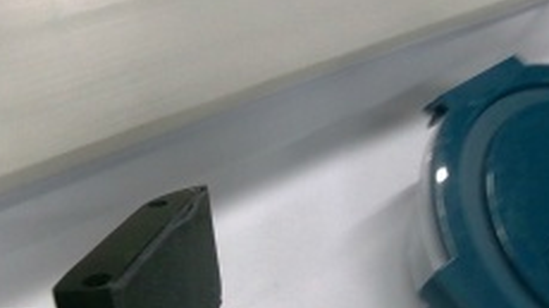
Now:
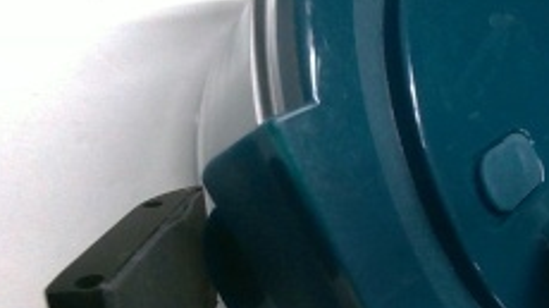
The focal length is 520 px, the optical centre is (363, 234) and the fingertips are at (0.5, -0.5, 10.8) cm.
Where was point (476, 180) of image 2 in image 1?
[548, 265]
